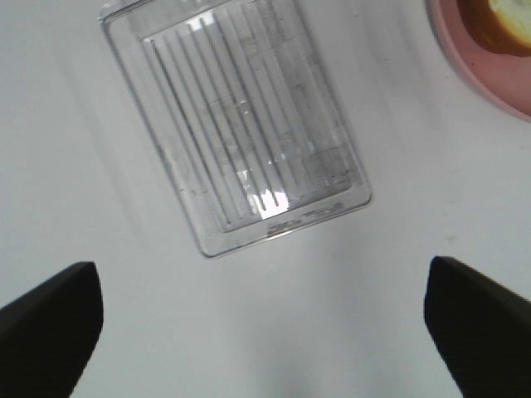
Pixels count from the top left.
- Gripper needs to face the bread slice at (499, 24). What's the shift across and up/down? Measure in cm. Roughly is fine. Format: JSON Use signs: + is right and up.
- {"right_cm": 16, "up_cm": 7}
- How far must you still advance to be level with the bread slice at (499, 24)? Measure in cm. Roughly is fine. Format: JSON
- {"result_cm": 19}
